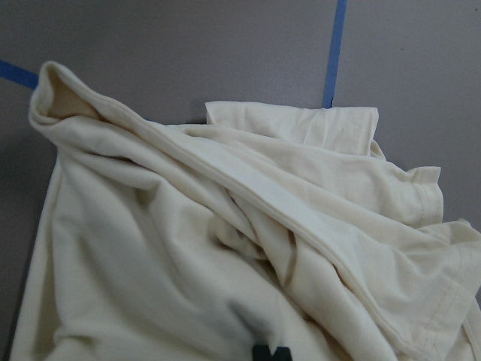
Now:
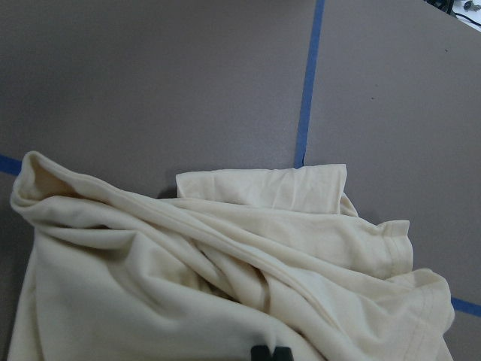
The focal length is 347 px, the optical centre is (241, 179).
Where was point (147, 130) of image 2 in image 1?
[175, 57]
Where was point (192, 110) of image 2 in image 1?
[220, 42]
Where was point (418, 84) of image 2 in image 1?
[445, 40]
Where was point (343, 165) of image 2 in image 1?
[375, 109]
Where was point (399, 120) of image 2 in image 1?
[427, 73]
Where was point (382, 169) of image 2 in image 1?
[410, 119]
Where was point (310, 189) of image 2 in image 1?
[340, 129]
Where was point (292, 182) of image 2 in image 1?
[323, 121]
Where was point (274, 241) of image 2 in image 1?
[305, 176]
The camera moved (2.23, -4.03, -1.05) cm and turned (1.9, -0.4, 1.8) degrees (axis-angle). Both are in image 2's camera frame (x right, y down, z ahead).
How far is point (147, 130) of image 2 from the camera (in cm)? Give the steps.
In image 1: (175, 57)
Lens distortion: small
Corrected for the turn = (175, 57) rotated by (-1.9, 0.4, -1.8) degrees = (175, 72)
Shift in y = 72 - 130 = -58 px
Pixels from centre = 72 - 179 = -107 px
Depth = (focal length * move down - pixels from centre * move ahead) / shift = (347 * (-4.03) - (-107) * (-1.05)) / (-58) = (-1398.41 - 112.35) / (-58) = -1510.76 / (-58) = 26.0 cm
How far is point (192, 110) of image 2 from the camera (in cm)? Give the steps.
In image 1: (220, 42)
Lens distortion: small
Corrected for the turn = (220, 42) rotated by (-1.9, 0.4, -1.8) degrees = (219, 56)
Shift in y = 56 - 110 = -54 px
Pixels from centre = 56 - 179 = -123 px
Depth = (focal length * move down - pixels from centre * move ahead) / shift = (347 * (-4.03) - (-123) * (-1.05)) / (-54) = (-1398.41 - 129.15) / (-54) = -1527.56 / (-54) = 28.3 cm
